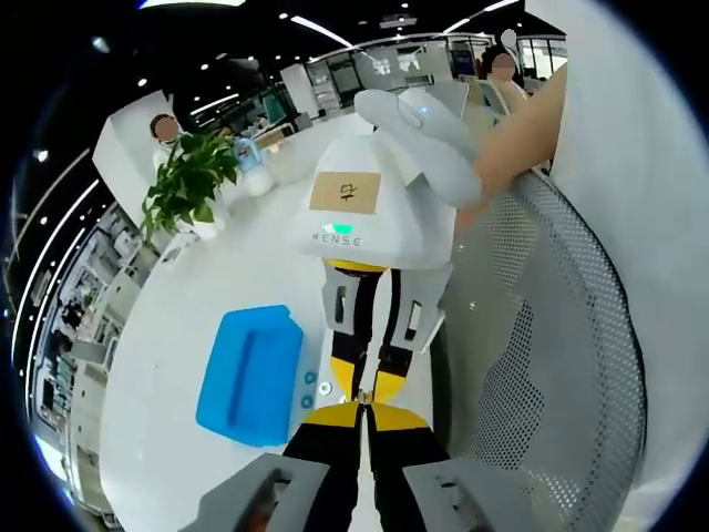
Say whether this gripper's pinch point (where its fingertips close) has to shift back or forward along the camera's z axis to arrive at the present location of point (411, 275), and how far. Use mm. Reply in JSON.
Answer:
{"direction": "forward", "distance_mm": 20}

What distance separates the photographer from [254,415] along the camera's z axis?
0.799 feet

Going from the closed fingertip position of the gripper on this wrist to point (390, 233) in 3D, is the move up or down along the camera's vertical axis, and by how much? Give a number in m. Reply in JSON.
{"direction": "up", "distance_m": 0.076}

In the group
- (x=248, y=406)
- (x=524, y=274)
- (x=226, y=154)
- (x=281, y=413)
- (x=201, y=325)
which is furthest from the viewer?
(x=226, y=154)

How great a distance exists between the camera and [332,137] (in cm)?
88.4

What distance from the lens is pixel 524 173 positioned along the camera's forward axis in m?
0.153

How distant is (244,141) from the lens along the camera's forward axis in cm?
53.3

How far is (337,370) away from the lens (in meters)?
0.173

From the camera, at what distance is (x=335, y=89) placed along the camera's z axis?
398.3 cm

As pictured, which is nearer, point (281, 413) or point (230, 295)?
point (281, 413)

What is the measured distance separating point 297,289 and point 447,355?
9.44 inches

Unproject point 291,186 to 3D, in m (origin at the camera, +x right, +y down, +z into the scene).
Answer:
(-0.228, -0.310, 0.634)

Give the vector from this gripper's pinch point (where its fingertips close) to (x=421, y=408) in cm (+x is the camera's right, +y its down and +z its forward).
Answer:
(5.1, 6.0, 9.2)

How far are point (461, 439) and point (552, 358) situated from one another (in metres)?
0.119

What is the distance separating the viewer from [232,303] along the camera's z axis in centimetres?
39.1

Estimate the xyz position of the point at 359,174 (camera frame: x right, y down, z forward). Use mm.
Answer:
(-3, -38, 71)

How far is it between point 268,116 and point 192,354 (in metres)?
1.592

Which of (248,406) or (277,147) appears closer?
(248,406)

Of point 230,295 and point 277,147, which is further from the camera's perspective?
point 277,147

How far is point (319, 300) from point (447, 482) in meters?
0.299

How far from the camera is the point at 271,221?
20.97 inches

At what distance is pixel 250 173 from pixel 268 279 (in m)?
0.447

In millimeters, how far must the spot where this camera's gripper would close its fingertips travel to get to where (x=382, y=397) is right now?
56

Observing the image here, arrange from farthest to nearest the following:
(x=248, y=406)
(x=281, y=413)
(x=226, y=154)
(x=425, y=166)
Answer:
(x=226, y=154), (x=248, y=406), (x=281, y=413), (x=425, y=166)

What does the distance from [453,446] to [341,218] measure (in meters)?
0.234

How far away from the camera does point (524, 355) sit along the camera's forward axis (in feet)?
0.563

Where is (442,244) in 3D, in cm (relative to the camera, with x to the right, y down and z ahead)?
(3.1, -1.8, 9.1)
